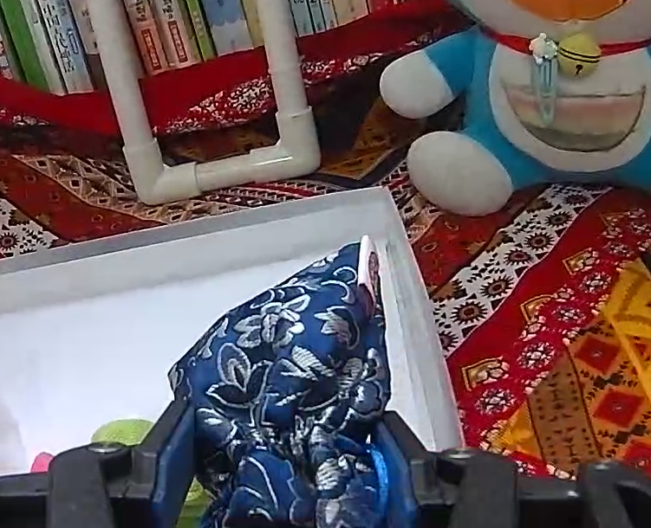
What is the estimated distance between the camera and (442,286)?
0.314m

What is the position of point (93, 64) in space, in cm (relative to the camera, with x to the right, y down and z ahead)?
(-16.8, -14.7, 43.6)

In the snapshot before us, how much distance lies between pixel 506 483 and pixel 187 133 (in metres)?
0.418

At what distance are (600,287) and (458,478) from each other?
228mm

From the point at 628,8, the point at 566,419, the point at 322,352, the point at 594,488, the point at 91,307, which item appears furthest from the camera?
the point at 91,307

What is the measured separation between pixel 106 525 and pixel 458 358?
8.59 inches

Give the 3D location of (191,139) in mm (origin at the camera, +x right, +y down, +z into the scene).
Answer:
(-98, -92, 464)

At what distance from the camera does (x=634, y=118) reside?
1.023 feet

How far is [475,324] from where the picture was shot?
0.944 feet

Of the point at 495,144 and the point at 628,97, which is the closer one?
the point at 628,97

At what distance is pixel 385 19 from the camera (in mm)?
398

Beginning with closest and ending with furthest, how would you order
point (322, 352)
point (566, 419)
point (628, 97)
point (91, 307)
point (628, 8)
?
point (322, 352), point (566, 419), point (628, 8), point (628, 97), point (91, 307)

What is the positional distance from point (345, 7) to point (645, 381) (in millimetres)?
309

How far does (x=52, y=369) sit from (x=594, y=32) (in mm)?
323

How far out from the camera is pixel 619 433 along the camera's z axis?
0.224m

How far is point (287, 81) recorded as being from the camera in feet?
1.349

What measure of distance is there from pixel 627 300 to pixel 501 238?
8.1 centimetres

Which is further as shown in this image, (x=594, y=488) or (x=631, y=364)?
(x=631, y=364)

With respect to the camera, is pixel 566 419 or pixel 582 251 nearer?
pixel 566 419

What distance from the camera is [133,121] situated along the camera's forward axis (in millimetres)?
420

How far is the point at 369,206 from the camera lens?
0.340m

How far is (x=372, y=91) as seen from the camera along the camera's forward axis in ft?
1.418

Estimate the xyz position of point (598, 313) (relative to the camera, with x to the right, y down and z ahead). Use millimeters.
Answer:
(126, 23, 280)
